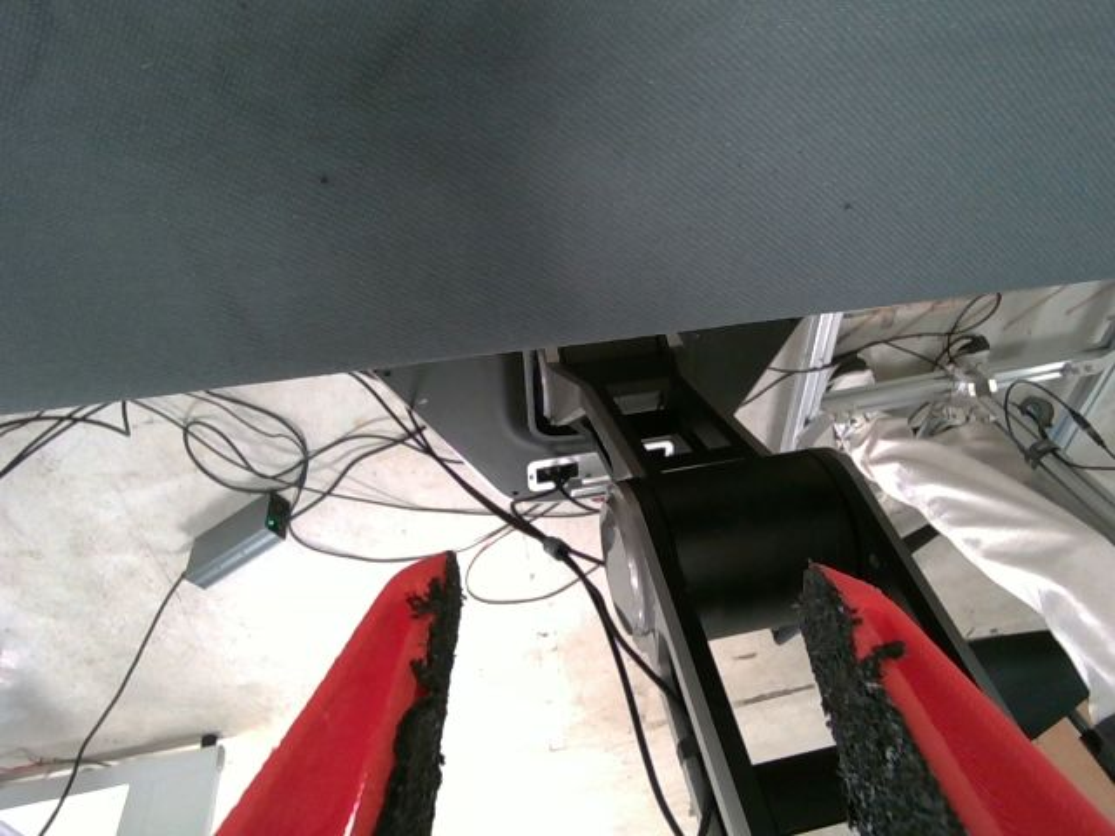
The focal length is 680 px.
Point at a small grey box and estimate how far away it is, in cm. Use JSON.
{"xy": [236, 544], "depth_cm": 130.9}
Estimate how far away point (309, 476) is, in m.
1.312
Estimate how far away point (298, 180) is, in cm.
11.7
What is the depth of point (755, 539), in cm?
44.6
